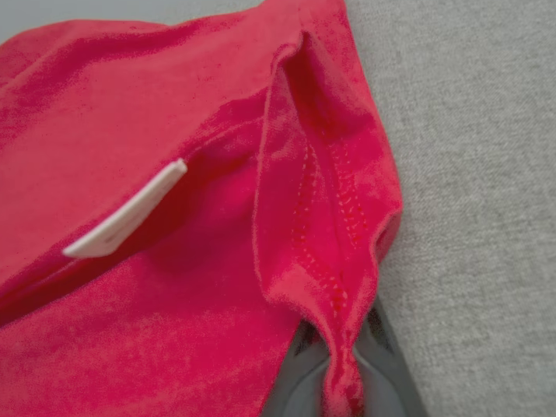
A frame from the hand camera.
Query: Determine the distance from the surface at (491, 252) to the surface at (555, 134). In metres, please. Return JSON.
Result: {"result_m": 0.047}
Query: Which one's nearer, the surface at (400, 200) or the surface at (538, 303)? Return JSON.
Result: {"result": "surface at (538, 303)"}
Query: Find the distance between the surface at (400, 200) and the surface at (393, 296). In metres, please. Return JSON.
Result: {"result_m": 0.027}
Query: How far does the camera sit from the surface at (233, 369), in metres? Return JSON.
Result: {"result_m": 0.087}
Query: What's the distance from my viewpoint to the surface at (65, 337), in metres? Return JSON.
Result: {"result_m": 0.107}
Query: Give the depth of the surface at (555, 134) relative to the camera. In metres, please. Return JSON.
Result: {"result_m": 0.105}
